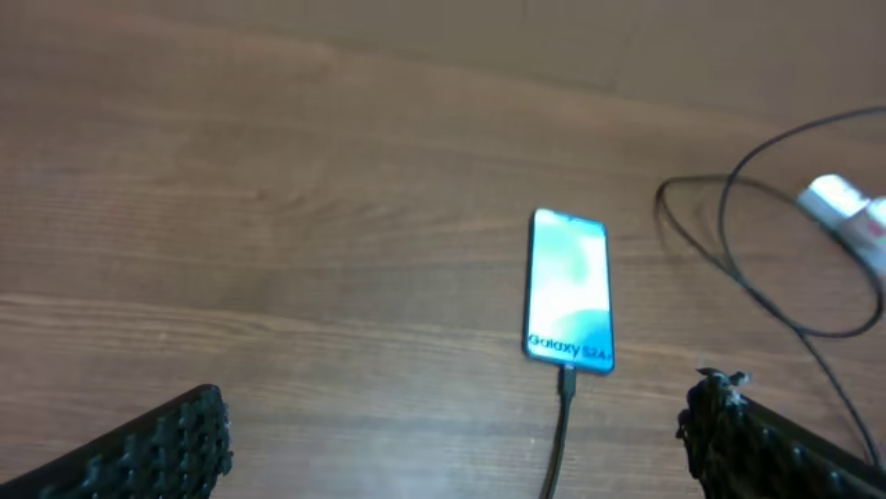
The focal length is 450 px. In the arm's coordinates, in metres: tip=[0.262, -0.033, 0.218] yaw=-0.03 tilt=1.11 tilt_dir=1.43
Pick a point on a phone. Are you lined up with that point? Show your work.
Phone: pixel (571, 338)
Spot straight below the gripper: below the image
Gap right in the image ~ 0.153 m
Gap up in the image ~ 0.134 m
Image right, in the arm's axes = (cos(yaw), sin(yaw)) = (cos(-0.03), sin(-0.03)) = (1.000, -0.030)
Image up, in the arm's axes = (-sin(yaw), cos(yaw)) = (0.030, 1.000)
Move = gap right * image right + gap up * image up = 0.153 * (1.000, -0.030) + 0.134 * (0.030, 1.000) = (0.157, 0.129) m
Goal = tip + move = (0.262, -0.033) + (0.157, 0.129) = (0.419, 0.096) m
Length of the move = sqrt(0.157**2 + 0.129**2) = 0.203 m
Lined up (within 0.02 m)? 0.203 >= 0.02, so no
